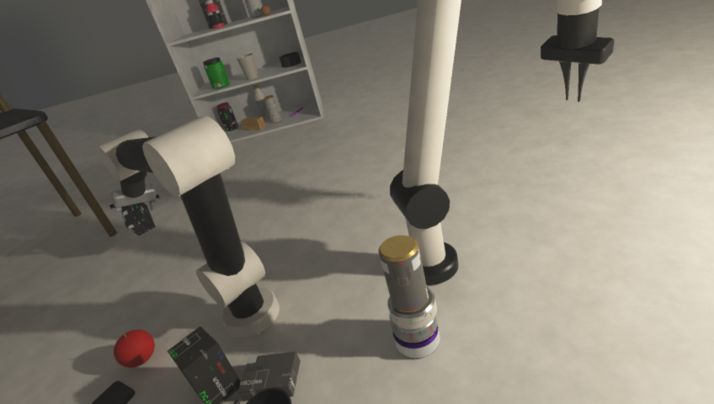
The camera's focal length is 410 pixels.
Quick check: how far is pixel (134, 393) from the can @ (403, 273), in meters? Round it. 0.6
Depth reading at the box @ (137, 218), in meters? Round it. 1.2
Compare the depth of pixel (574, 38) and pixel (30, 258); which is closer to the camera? pixel (574, 38)
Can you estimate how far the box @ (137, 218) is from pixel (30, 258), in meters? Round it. 0.6
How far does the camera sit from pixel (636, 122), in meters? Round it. 1.3
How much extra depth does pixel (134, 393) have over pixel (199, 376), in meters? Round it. 0.1
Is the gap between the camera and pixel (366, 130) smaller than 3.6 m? yes
